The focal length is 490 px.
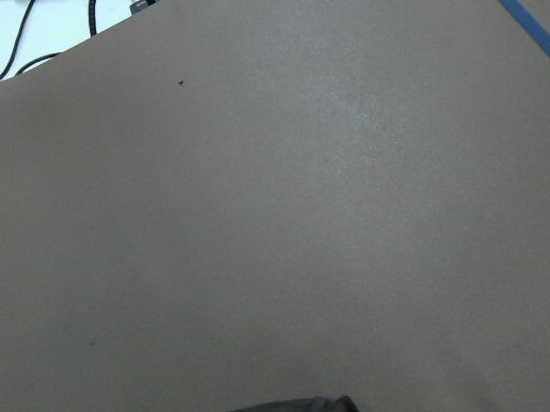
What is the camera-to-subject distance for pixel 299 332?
0.271 m

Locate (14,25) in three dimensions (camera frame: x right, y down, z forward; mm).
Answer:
(-288, -201, 555)

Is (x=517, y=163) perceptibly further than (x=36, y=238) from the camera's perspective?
No

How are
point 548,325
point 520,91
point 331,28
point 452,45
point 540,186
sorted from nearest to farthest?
point 548,325 < point 540,186 < point 520,91 < point 452,45 < point 331,28

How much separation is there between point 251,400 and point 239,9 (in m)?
0.264

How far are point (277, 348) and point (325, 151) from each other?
0.120 meters

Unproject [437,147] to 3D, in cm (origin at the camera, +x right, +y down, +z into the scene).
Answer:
(9.7, -3.5, 28.9)

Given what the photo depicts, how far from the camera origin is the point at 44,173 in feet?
1.128

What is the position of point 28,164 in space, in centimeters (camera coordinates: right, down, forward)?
(-17.0, -2.9, 34.9)

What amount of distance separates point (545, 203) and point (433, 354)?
0.104 meters

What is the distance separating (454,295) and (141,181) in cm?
20.3

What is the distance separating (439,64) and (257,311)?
19.0 cm

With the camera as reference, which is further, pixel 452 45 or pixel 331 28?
pixel 331 28

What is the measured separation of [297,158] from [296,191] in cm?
2.2

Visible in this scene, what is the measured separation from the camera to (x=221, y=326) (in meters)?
0.281

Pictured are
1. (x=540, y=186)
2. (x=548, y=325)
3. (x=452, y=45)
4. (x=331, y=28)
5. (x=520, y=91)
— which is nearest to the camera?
(x=548, y=325)

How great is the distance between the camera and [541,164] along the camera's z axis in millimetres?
272

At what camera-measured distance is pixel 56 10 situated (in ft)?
1.798

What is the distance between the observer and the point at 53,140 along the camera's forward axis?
0.352 m

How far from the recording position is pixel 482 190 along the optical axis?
275mm

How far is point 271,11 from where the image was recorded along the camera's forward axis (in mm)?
351

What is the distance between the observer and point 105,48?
372 mm
